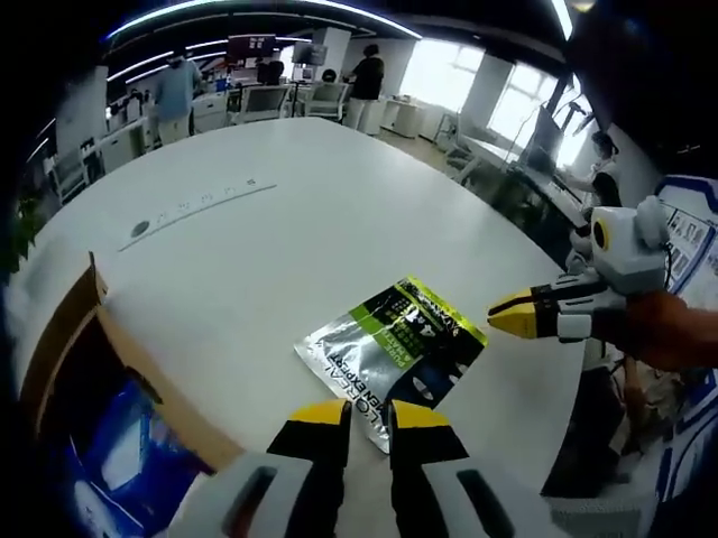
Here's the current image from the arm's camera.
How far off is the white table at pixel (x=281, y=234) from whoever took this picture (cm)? about 27.7 centimetres
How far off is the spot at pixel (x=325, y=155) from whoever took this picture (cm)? about 48.0 centimetres
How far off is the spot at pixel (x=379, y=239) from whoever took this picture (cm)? about 31.2 centimetres
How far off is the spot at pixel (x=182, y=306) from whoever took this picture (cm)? about 18.4 centimetres
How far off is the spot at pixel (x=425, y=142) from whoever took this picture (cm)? about 366.1 centimetres
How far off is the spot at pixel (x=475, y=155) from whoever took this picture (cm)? about 155.2 centimetres
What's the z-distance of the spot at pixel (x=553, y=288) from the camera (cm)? about 17.5 centimetres
